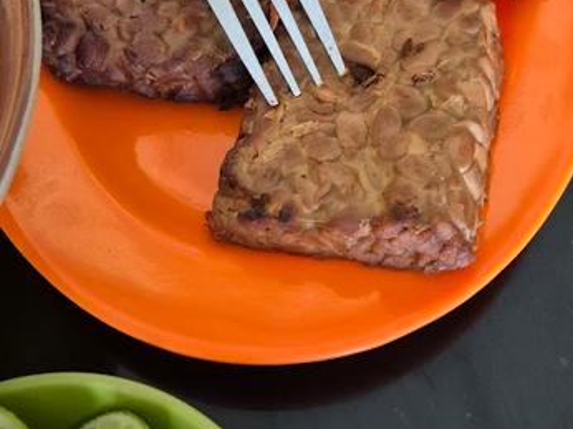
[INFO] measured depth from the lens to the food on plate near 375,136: 16 inches
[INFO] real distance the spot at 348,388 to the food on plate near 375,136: 3 inches
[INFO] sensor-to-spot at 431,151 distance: 16 inches
